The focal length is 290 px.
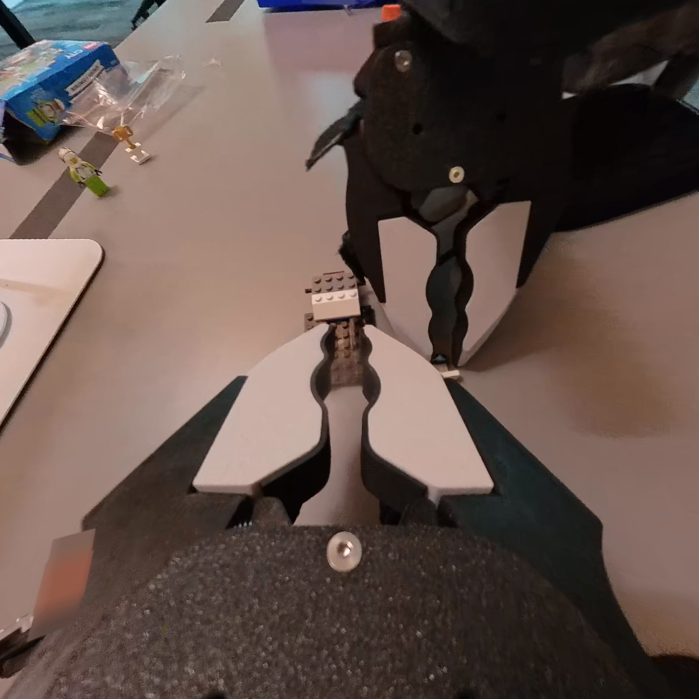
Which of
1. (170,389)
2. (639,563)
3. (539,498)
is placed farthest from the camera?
(170,389)

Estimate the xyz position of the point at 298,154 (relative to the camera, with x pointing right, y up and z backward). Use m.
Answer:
(-0.052, 0.201, -0.303)

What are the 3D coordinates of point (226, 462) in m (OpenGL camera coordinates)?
(-0.028, -0.026, -0.067)

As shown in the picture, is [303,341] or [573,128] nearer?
[303,341]

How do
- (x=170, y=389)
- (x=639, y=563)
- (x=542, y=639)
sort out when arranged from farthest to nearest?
(x=170, y=389) → (x=639, y=563) → (x=542, y=639)

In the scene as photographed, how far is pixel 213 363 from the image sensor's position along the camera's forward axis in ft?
0.68

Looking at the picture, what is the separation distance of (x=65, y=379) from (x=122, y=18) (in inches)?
176.18

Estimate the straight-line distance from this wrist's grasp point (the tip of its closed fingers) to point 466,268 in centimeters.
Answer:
6.8

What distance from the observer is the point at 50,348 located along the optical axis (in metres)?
0.23

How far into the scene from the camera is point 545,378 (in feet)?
0.58

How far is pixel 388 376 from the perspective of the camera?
3.73 inches

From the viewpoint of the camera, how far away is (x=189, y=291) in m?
0.24

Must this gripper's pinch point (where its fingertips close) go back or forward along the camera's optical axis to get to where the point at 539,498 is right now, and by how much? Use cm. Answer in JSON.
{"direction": "back", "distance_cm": 8.2}

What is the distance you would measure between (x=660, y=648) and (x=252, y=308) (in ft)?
0.91

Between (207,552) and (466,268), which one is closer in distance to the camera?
(207,552)

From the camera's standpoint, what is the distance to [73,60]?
0.37m

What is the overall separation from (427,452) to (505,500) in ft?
0.06

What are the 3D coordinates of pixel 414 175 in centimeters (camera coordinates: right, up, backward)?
(2.6, 7.1, -12.0)

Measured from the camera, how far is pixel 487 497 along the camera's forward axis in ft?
0.20

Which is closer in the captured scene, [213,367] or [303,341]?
[303,341]

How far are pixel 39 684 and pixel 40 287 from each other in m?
0.33

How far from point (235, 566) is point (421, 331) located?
0.443 feet

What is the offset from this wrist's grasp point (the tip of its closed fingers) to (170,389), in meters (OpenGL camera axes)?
(-0.122, -0.037, -0.058)

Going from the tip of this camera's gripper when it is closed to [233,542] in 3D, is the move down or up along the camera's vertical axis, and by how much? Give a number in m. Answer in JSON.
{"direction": "down", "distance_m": 0.042}

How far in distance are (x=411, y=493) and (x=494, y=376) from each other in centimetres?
13.8

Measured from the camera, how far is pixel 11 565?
0.16 m

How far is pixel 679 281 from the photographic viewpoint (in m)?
0.19
